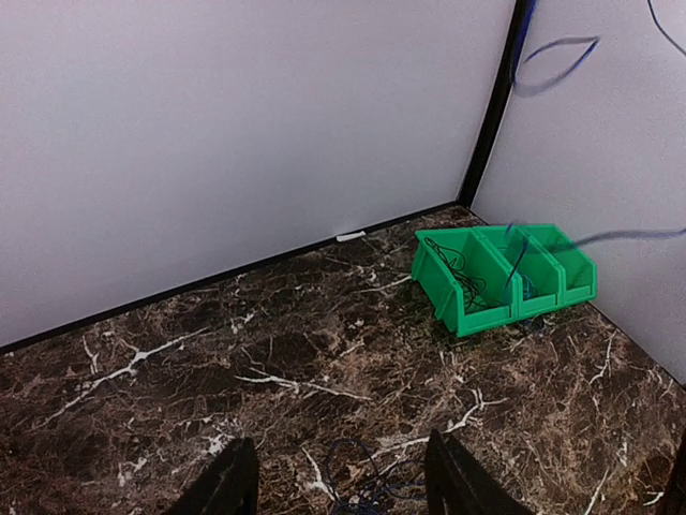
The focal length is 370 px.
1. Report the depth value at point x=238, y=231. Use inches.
22.3in
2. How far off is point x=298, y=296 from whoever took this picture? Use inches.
21.6in
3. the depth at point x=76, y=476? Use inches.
11.2in
